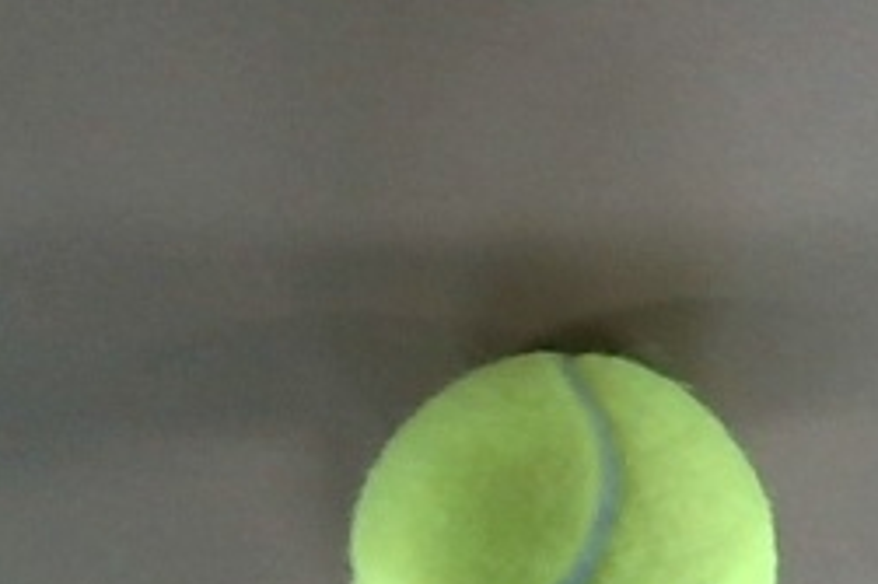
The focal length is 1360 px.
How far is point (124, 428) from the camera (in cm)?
24.0
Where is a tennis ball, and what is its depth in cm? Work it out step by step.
Location: (561, 522)
Edge pixels: (355, 571), (774, 571)
Apparent size = 774 - 355 = 419 px
Physical size ~ 6.2 cm
Depth = focal length * physical size / apparent size = 1360 * 6.2 / 419 = 20.1 cm
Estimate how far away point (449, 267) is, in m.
0.225
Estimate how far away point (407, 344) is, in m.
0.232
